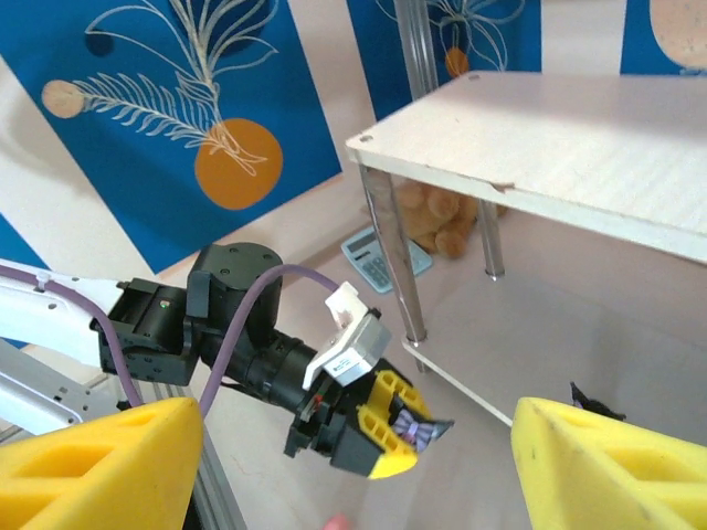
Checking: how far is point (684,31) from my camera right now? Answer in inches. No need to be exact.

around 20 in

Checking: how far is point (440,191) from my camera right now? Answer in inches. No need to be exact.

around 29 in

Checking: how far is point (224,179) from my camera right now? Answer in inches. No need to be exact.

around 30 in

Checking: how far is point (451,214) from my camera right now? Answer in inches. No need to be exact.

around 29 in

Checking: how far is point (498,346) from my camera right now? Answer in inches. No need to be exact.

around 21 in

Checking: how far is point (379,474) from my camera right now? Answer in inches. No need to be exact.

around 13 in

